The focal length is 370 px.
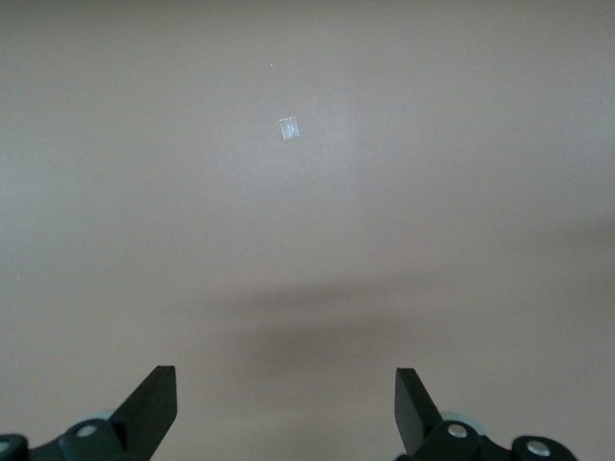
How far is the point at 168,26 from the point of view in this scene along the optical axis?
518 mm

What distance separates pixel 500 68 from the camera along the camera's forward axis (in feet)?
1.70

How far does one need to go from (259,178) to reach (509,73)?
0.38m

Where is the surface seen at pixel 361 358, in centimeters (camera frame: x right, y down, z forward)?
(7.9, 19.2, 57.5)

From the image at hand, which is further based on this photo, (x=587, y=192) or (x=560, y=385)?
(x=560, y=385)

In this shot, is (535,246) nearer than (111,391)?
Yes

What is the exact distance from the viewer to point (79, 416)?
1.947ft

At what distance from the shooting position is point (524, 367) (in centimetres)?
57.2

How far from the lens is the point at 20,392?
0.59m

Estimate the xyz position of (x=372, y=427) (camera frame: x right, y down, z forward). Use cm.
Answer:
(9.8, 30.6, 58.7)

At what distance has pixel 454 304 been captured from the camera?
56.3 centimetres

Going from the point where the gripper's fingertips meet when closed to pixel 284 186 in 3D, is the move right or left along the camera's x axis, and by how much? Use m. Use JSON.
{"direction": "left", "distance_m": 0.027}

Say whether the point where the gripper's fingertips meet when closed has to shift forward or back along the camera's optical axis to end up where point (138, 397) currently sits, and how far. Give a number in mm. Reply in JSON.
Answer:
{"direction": "back", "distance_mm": 42}

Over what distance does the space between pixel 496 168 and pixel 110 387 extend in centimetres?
67.9

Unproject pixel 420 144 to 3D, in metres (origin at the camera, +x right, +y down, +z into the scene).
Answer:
(0.158, -0.130, 0.534)

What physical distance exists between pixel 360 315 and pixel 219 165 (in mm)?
307

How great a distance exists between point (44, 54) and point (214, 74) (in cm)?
24.5

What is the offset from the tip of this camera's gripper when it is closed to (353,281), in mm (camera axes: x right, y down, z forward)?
(74, 9, 396)

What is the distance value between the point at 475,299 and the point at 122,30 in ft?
2.11

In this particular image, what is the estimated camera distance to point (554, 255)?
21.72 inches

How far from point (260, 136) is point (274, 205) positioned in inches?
3.93

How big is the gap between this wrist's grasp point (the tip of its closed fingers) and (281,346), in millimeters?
427

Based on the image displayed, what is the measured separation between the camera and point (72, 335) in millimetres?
578

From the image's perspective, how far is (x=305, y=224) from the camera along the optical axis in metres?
0.55
